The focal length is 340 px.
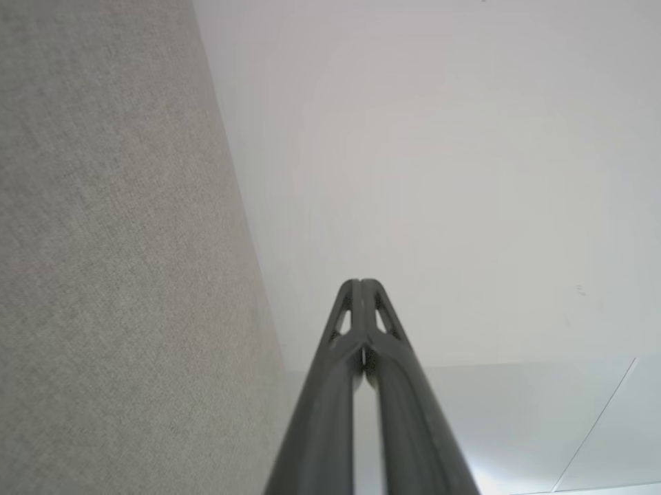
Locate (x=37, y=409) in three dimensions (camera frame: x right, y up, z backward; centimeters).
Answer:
(-13.1, -7.3, -16.1)

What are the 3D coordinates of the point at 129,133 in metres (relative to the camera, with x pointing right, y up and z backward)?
(-0.126, 0.072, -0.221)

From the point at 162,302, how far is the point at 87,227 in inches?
3.00

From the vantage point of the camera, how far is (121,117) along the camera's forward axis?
8.44 inches

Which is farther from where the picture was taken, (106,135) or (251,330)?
(251,330)

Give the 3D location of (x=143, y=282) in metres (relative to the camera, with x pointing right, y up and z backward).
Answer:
(-0.118, -0.022, -0.228)

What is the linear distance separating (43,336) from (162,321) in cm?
8.3

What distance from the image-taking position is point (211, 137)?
339 millimetres

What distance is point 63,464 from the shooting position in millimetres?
174

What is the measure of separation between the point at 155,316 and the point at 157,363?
0.104 feet

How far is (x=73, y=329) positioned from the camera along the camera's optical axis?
0.179 meters

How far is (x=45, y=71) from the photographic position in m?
0.166

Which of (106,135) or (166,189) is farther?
(166,189)

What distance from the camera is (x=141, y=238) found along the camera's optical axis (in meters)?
0.228

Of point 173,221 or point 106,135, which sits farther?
point 173,221

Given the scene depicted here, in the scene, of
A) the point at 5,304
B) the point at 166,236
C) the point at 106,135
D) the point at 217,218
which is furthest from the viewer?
the point at 217,218

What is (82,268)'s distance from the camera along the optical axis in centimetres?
18.4

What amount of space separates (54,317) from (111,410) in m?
0.068

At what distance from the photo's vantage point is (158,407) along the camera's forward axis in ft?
0.787

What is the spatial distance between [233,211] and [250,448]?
10.56 inches

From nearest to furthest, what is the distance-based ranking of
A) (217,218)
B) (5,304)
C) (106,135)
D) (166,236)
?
(5,304) → (106,135) → (166,236) → (217,218)

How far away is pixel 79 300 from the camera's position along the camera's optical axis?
0.183m

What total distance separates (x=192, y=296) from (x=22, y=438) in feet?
0.456
